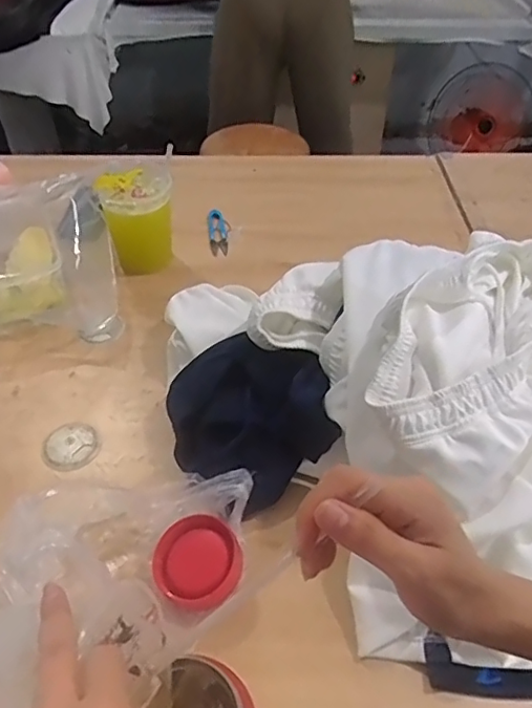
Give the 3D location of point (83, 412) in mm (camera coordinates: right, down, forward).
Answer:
(-227, 73, 733)

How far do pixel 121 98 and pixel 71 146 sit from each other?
10.93 inches

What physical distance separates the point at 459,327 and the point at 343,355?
120mm

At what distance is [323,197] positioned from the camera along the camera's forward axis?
42.65 inches

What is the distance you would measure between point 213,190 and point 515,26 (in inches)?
47.80

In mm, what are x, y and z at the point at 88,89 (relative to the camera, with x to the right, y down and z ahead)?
(-496, -739, 1624)

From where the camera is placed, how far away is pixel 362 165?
111.1 cm

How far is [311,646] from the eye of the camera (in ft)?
1.828

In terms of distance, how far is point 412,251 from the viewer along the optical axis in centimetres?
67.3

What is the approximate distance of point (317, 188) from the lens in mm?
1095

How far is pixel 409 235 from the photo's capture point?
1042 mm

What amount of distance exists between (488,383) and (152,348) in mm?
451

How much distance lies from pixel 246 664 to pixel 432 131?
93.79 inches

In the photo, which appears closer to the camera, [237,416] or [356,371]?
[356,371]

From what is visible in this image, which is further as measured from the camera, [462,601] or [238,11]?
[238,11]

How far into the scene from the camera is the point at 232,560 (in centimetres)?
56.9

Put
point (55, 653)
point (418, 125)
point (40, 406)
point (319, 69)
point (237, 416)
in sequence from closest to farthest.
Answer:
point (55, 653) < point (237, 416) < point (40, 406) < point (319, 69) < point (418, 125)

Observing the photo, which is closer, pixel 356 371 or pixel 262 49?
pixel 356 371

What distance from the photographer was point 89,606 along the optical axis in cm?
45.6

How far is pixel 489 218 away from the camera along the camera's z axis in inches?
40.58

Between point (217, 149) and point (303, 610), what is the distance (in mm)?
1227

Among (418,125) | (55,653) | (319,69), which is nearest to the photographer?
(55,653)

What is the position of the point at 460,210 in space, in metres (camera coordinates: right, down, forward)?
(0.350, -0.259, 1.049)
